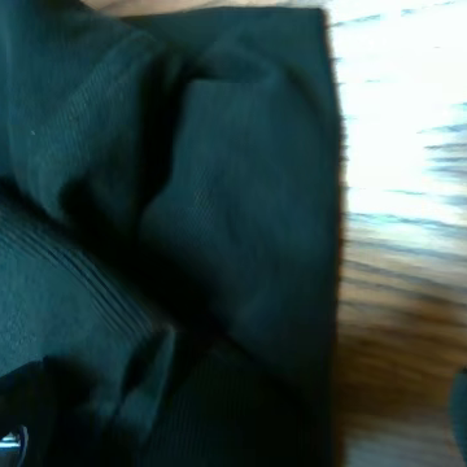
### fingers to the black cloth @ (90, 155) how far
about 0.09 m

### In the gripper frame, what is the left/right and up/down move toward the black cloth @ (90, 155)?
0.05 m to the left; 0.04 m up

